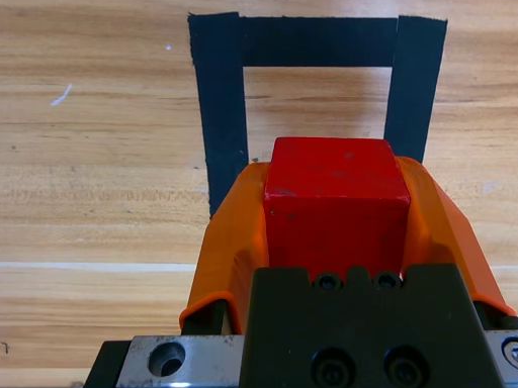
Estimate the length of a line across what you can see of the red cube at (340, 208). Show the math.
Actual span ≈ 4.0 cm
Edge pixels: (266, 208), (408, 208)
Span in pixels = 408 - 266 = 142 px
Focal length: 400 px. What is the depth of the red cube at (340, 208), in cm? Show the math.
Distance from the camera = focal length * actual span / span in pixels = 400 * 4.0 / 142 = 11.3 cm
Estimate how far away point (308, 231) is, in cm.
11.6
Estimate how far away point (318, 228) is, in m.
0.115
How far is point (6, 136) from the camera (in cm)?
18.0
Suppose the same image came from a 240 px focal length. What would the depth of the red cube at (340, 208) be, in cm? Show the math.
Distance from the camera = focal length * actual span / span in pixels = 240 * 4.0 / 142 = 6.8 cm
